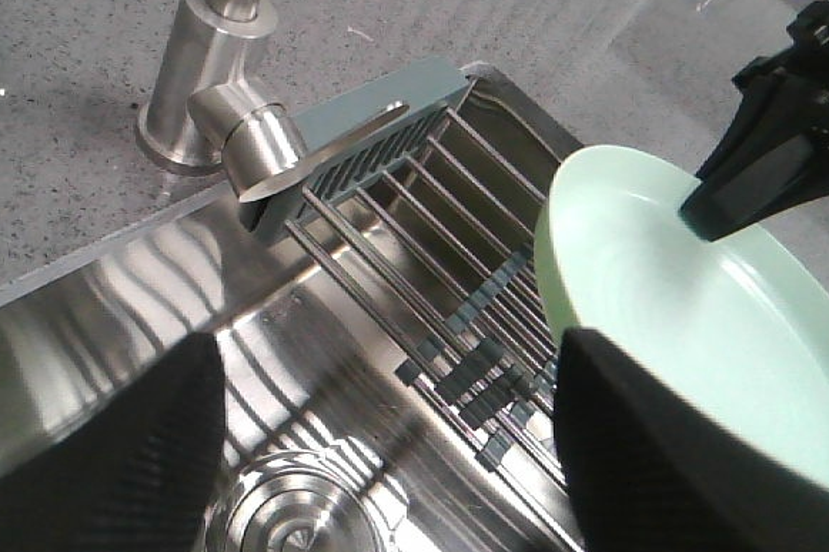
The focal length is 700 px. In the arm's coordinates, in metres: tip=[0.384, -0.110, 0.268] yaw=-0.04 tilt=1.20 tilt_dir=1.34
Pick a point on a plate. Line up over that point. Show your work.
Plate: pixel (725, 345)
Where the gripper would land: below the picture
Gap right in the picture ≈ 0.208 m
Gap up in the picture ≈ 0.111 m
Picture right, in the arm's axes = (cos(yaw), sin(yaw)) = (cos(-0.04), sin(-0.04)) = (0.999, -0.040)
Picture up, in the arm's axes = (-sin(yaw), cos(yaw)) = (0.040, 0.999)
Move = gap right * picture right + gap up * picture up = 0.208 * (0.999, -0.040) + 0.111 * (0.040, 0.999) = (0.212, 0.103) m
New position = tip + move = (0.384, -0.110) + (0.212, 0.103) = (0.596, -0.007) m
Length of the move = sqrt(0.212^2 + 0.103^2) = 0.236 m
Lined up already (within 0.02 m)? 0.236 >= 0.02, so no
